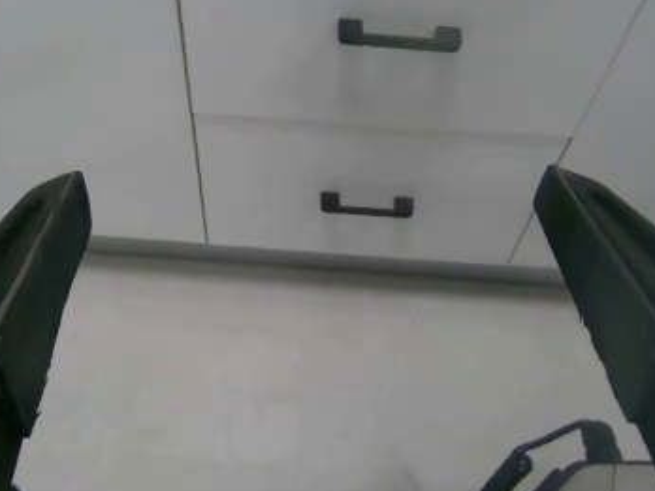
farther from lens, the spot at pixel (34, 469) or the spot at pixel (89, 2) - the spot at pixel (34, 469)
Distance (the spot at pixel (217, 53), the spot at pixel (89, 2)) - 11.8 cm
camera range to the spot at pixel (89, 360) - 78.0 cm
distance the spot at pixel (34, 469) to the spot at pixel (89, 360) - 14.4 cm
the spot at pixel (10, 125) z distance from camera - 61.9 cm
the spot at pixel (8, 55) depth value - 55.0 cm
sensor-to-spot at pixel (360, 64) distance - 56.6 cm
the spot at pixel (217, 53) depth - 55.3 cm
